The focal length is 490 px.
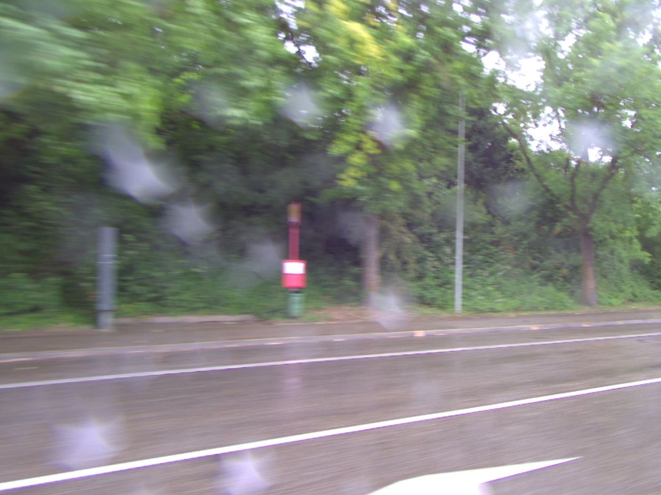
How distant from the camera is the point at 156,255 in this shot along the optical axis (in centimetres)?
1591

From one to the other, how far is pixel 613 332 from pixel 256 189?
1217 cm

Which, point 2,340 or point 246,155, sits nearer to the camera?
point 2,340

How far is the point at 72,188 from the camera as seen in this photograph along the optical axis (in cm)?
1512

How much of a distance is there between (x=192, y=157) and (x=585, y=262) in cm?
1674

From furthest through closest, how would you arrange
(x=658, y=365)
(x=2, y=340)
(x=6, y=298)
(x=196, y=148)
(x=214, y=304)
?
(x=196, y=148)
(x=214, y=304)
(x=6, y=298)
(x=2, y=340)
(x=658, y=365)

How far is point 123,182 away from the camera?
16634 mm

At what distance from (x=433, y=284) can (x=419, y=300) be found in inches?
52.4

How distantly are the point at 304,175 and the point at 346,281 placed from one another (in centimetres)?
378

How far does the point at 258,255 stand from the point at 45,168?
6901 millimetres

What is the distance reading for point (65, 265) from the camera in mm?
15602

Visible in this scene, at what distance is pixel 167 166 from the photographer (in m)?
20.1

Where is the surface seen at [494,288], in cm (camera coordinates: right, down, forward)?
(632, 152, 1845)

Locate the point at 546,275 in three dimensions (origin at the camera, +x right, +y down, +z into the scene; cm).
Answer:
(1044, 130, 2283)

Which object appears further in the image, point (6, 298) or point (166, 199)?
point (166, 199)

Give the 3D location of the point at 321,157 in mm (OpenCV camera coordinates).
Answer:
(-251, -3096, 18104)

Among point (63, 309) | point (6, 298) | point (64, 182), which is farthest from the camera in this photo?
point (64, 182)

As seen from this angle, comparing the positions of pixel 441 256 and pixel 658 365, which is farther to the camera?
pixel 441 256

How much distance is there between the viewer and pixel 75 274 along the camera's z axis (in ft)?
46.0

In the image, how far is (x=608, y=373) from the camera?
668 centimetres

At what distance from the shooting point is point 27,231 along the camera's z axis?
45.9 ft

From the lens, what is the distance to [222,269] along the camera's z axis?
17.4 meters

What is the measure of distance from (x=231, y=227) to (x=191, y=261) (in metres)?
1.78
